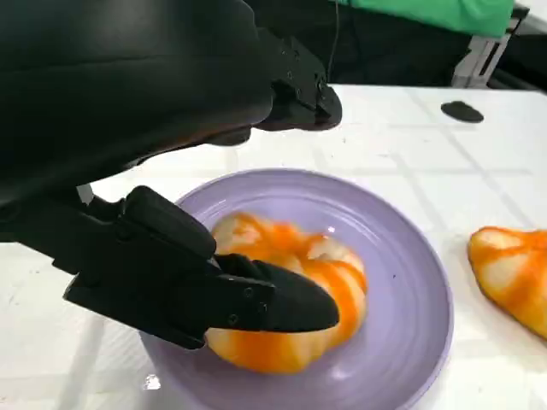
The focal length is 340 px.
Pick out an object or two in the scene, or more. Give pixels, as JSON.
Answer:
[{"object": "bread", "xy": [346, 299]}]

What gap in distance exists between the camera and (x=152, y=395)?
0.566 feet

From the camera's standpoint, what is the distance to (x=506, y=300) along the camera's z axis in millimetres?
222

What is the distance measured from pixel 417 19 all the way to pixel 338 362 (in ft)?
2.098

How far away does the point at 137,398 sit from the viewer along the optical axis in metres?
0.171

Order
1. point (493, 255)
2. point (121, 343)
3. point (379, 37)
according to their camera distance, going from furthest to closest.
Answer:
point (379, 37) > point (493, 255) > point (121, 343)

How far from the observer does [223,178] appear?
0.867ft

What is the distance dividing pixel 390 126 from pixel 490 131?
0.463 feet

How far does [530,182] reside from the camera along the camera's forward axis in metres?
0.357

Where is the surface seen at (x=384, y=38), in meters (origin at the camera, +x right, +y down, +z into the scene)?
(0.201, -0.320, 0.633)

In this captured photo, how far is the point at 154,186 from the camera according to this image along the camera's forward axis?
0.294m

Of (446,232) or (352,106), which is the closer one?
(446,232)

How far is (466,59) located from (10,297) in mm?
805

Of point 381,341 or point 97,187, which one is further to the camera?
point 97,187

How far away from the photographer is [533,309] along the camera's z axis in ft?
0.687

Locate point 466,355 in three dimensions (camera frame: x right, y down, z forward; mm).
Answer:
(115, 92, 204)

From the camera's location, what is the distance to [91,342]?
0.624 ft

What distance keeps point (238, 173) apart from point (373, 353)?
16.0cm
